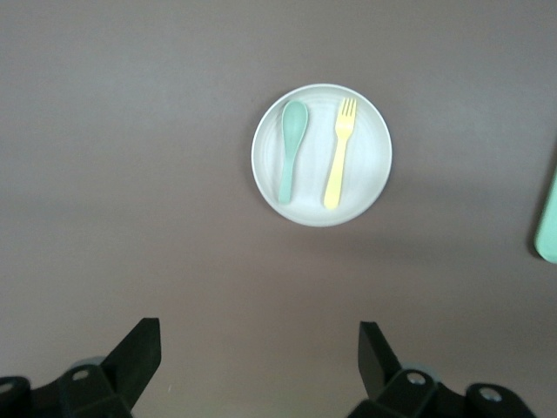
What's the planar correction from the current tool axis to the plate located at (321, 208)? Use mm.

right by 71, up by 38

